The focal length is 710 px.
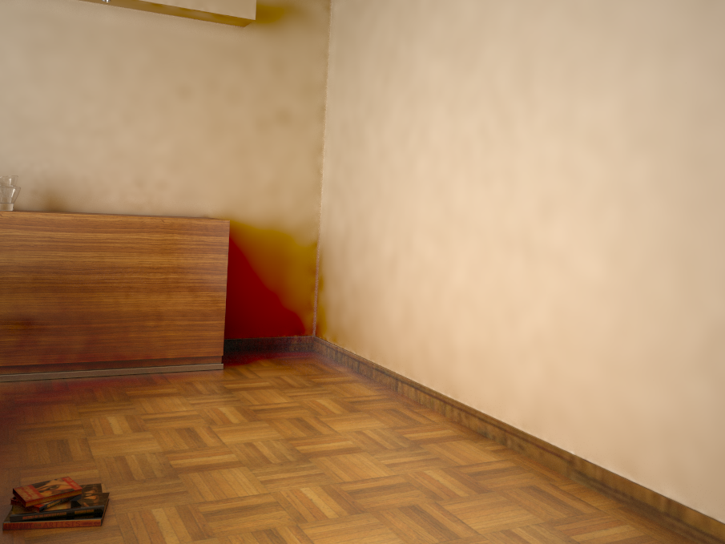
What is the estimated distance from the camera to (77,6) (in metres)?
4.08

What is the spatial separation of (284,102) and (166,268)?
4.78 feet

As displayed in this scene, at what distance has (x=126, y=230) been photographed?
3.94 metres

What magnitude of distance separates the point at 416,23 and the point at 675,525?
271cm

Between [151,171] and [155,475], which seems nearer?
[155,475]

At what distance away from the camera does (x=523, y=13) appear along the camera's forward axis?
3.06 metres

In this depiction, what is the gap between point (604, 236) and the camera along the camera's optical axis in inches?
105

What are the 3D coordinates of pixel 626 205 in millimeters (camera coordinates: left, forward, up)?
(-958, 2583, 243)

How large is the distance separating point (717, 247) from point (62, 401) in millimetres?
2924

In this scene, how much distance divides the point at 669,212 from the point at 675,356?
480mm

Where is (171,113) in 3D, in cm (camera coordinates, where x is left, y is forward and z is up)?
(121, 440, 101)

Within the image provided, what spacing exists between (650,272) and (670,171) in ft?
1.16

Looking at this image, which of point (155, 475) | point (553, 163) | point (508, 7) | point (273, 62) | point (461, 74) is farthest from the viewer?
point (273, 62)

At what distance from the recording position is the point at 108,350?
3.97 metres

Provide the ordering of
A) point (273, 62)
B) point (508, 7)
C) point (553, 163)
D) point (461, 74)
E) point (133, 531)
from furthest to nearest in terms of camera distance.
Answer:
point (273, 62), point (461, 74), point (508, 7), point (553, 163), point (133, 531)

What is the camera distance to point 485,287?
10.9ft

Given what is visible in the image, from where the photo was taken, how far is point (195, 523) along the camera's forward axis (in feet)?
7.46

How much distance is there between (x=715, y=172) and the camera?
2264mm

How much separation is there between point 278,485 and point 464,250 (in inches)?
57.3

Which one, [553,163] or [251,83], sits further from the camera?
[251,83]

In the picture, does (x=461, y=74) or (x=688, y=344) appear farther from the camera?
(x=461, y=74)

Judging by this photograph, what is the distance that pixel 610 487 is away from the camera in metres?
2.67

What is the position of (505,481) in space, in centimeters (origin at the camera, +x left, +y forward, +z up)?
(-54, 278, -79)
